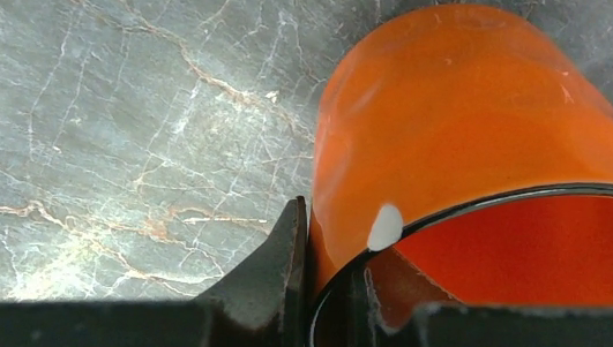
[INFO] distance camera to point column 7, row 43: 164mm
[INFO] point column 59, row 30 depth from viewpoint: 162mm
[INFO] lens-to-point column 391, row 68 distance: 125mm
[INFO] closer one (point column 178, row 63, point column 403, row 84): point column 403, row 84
[INFO] distance from camera to point column 293, row 120: 182mm
[INFO] point column 316, row 63 depth: 170mm
[INFO] est. distance point column 293, row 120 to point column 7, row 43: 97mm
